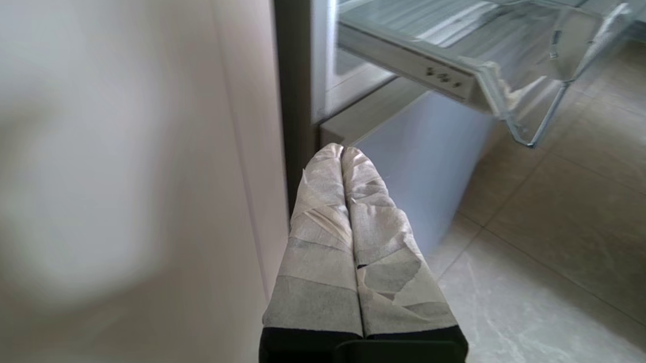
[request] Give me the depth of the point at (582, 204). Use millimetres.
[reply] About 1471 millimetres.
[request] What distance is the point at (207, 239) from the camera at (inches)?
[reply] About 20.0 inches.
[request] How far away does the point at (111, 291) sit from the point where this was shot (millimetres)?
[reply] About 428 millimetres.
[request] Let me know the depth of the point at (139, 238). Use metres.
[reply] About 0.416 metres.
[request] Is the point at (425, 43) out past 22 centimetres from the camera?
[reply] Yes.
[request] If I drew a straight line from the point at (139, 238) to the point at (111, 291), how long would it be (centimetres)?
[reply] About 7.7 centimetres.
